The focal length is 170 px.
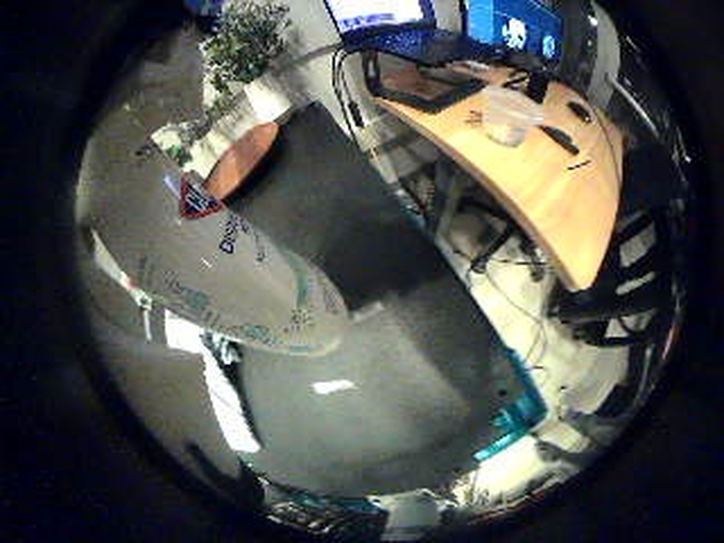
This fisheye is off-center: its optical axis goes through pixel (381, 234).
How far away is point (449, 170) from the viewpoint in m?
0.445

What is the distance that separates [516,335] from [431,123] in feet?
3.661

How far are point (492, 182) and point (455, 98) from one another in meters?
0.261

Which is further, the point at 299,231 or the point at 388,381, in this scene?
the point at 299,231

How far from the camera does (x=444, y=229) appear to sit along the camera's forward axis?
80.5 centimetres

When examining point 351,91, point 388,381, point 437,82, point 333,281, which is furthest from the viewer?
point 351,91

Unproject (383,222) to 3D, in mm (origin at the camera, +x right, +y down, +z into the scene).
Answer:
(-1, -9, 214)

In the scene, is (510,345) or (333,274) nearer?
(333,274)

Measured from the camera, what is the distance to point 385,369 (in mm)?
143

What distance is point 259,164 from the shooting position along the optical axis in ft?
0.913

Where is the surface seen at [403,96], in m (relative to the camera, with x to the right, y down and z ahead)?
(0.048, -0.332, 0.352)

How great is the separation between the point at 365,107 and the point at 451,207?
1.713 ft

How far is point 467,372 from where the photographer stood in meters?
0.128

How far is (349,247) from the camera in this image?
0.206 metres

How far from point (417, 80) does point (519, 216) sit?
485 mm

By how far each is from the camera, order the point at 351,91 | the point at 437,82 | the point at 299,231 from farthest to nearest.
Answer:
the point at 351,91 → the point at 437,82 → the point at 299,231

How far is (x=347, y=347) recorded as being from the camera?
157mm

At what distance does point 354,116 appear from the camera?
1.122ft

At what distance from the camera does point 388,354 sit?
150mm

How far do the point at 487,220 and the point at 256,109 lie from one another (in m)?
1.251

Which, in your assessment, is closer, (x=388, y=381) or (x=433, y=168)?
(x=388, y=381)

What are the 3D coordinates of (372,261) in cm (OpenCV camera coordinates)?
(-1.4, 3.6, 19.5)

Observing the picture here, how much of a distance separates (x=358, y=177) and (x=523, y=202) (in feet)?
0.826
